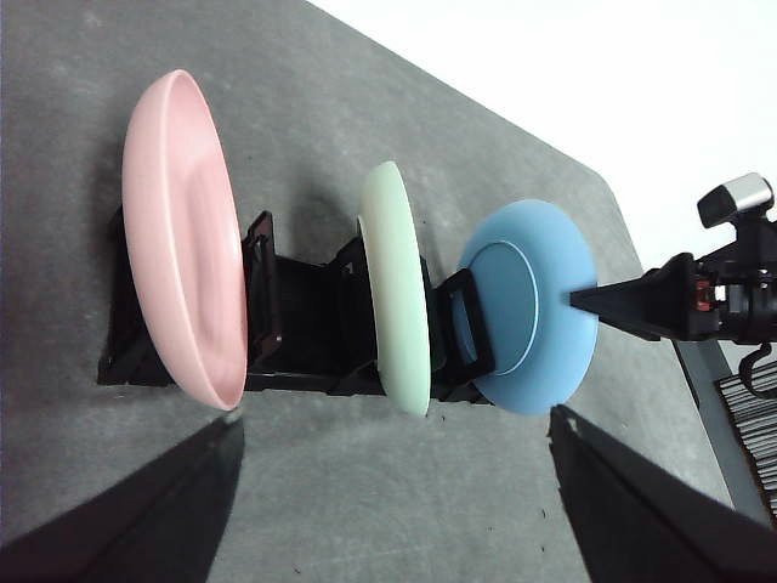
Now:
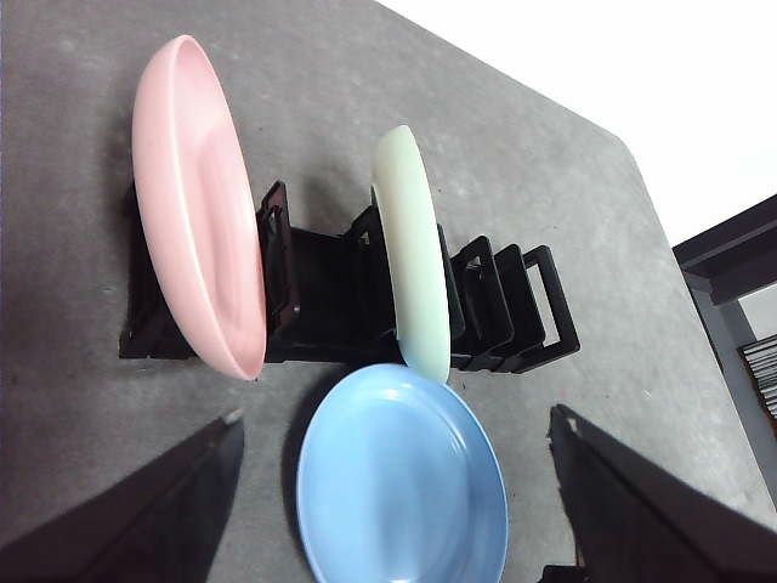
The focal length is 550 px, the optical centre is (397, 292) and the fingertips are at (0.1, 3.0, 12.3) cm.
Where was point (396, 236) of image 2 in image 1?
[379, 268]
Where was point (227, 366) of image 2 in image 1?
[206, 394]
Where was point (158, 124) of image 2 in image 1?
[149, 157]
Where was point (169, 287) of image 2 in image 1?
[150, 312]
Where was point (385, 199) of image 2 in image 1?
[370, 233]
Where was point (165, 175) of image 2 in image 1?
[154, 207]
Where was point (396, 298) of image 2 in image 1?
[378, 328]
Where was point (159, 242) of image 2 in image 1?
[145, 272]
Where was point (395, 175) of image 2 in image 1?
[380, 210]
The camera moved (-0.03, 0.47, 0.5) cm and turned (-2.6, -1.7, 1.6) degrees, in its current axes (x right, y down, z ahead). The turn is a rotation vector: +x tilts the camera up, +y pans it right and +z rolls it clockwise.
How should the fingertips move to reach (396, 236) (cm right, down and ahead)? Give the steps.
Match in image 1: (379, 268)
Lens distortion: small
Corrected for the turn = (379, 268) rotated by (2.6, 1.7, -1.6) degrees = (394, 243)
Disparity in y = 243 - 236 = 7 px, too small to triangulate
Estimated depth ≈ 35.9 cm
Right of the camera = (x - centre x) × depth / focal length = (396 - 397) × 35.9 / 550 = -0.1 cm
Down from the camera = (y - centre y) × depth / focal length = (236 - 292) × 35.9 / 550 = -3.7 cm
Offset = (right, down, depth) - fingertips = (-0.1, -3.7, 35.9) - (0.1, 3.0, 12.3) = (-0.2, -6.7, 23.6) cm
Would the fingertips close on that exact spot? no
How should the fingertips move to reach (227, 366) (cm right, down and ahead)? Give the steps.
Match in image 1: (206, 394)
Lens distortion: small
Corrected for the turn = (206, 394) rotated by (2.6, 1.7, -1.6) degrees = (228, 372)
Disparity in y = 372 - 366 = 6 px, too small to triangulate
Estimated depth ≈ 28.6 cm
Right of the camera = (x - centre x) × depth / focal length = (227 - 397) × 28.6 / 550 = -8.8 cm
Down from the camera = (y - centre y) × depth / focal length = (366 - 292) × 28.6 / 550 = 3.8 cm
Offset = (right, down, depth) - fingertips = (-8.8, 3.8, 28.6) - (0.1, 3.0, 12.3) = (-8.9, 0.8, 16.3) cm
Would the fingertips close on that exact spot? no
